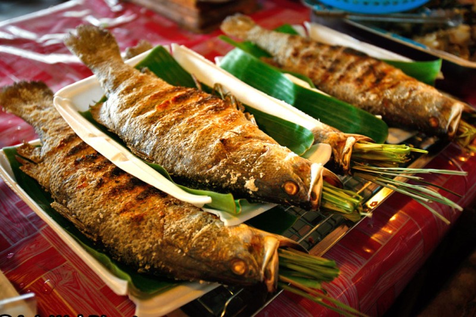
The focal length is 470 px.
Query: From this vantage point, how far off is the banana leaf at <263, 121>? Roughly is fine.
Result: Approx. 56 centimeters.
Query: i need the depth for point <195, 245>
Roughly is fine.
Result: Approx. 42 centimeters.
Query: what depth is the lemongrass stalk at <382, 153> at
Roughly is fine.
Result: Approx. 51 centimeters.
Query: Calculate the distance from the lemongrass stalk at <382, 153> to the grilled fish skewer at <193, 132>. Roughly is fine.
Result: Approx. 21 centimeters.
Query: I'd like to know the distance between the banana leaf at <263, 121> and point <235, 184>. Roughly is fine.
Result: Approx. 13 centimeters.
